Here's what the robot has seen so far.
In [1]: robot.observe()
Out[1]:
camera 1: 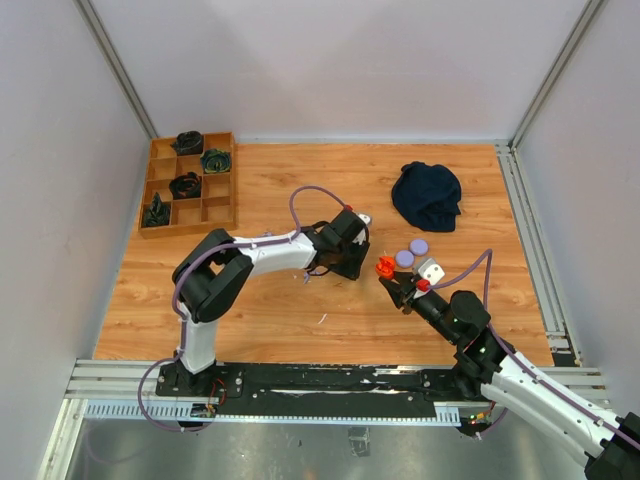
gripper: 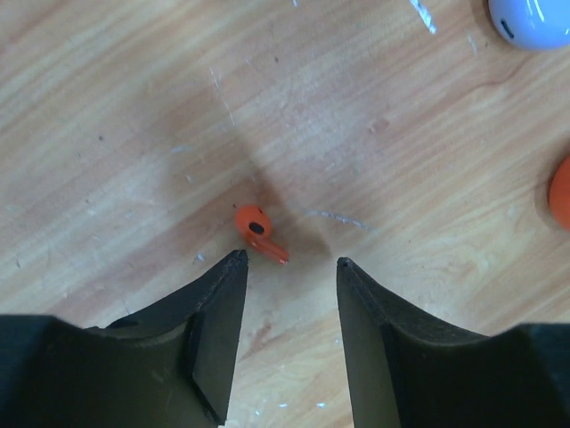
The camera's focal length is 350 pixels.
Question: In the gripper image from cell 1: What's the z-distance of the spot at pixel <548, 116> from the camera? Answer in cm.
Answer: About 16.0 cm

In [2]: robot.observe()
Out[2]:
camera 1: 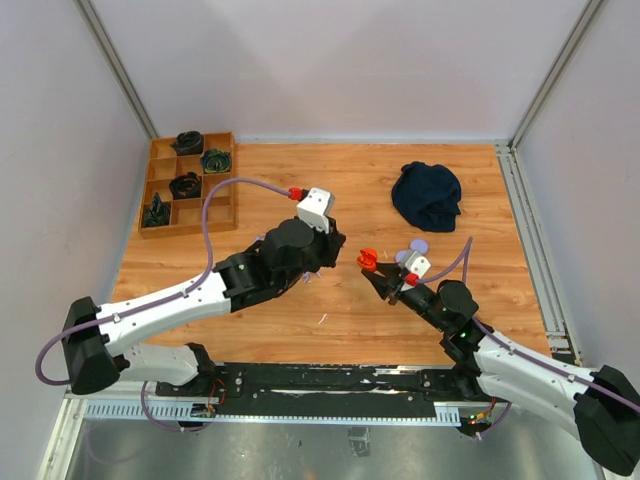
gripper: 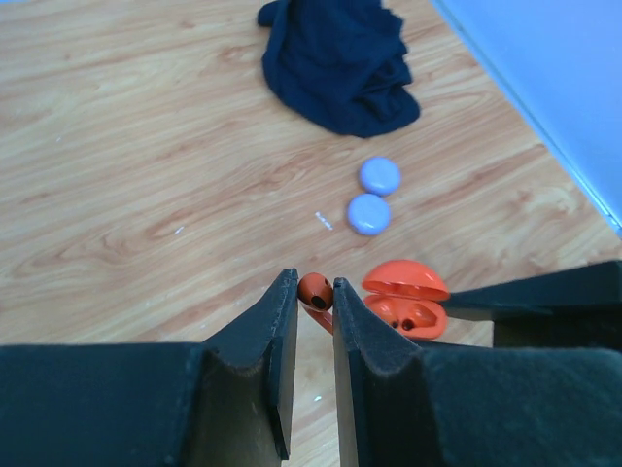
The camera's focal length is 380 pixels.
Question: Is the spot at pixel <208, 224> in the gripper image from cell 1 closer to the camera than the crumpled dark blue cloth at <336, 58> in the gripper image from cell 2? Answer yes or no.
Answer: Yes

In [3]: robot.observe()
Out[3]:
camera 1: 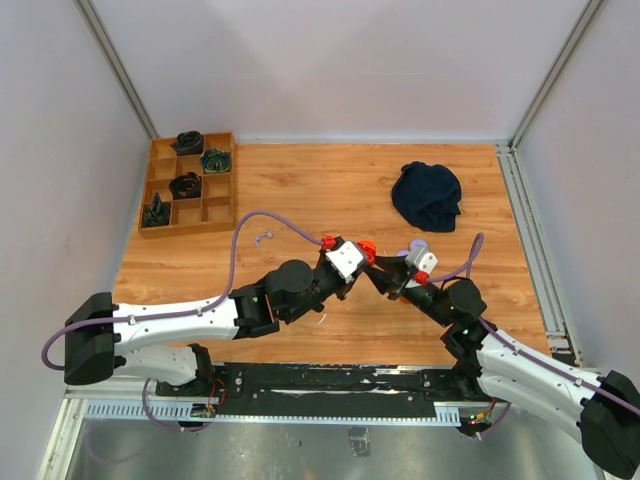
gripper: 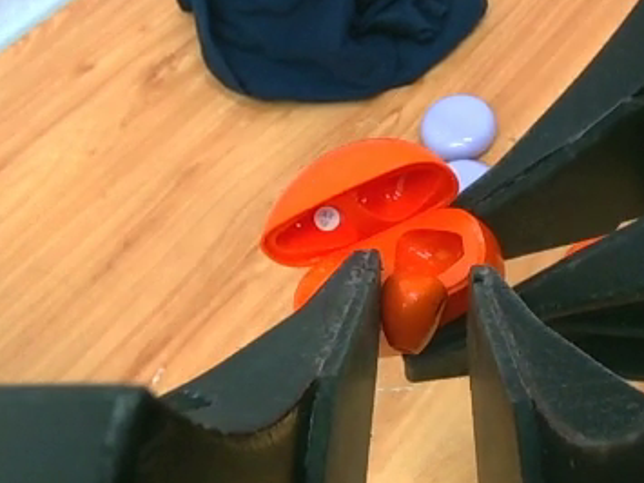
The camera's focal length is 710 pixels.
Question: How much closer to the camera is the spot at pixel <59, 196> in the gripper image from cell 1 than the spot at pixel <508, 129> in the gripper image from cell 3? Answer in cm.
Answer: 32.9 cm

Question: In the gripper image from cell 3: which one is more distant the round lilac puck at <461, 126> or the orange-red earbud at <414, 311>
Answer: The round lilac puck

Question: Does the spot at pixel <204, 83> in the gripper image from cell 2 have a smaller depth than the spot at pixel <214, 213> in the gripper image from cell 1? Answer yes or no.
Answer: No

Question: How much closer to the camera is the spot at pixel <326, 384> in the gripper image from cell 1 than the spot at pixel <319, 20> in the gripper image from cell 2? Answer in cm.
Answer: 24.3 cm

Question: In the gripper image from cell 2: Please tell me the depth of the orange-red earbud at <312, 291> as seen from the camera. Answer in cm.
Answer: About 14.1 cm

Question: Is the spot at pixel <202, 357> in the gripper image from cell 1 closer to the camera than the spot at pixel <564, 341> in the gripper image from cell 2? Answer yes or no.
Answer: Yes

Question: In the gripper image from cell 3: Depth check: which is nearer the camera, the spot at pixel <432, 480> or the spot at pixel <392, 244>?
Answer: The spot at pixel <392, 244>

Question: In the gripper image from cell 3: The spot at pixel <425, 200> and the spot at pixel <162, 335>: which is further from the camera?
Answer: The spot at pixel <162, 335>

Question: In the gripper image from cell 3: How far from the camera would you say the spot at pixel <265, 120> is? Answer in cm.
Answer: About 51.9 cm

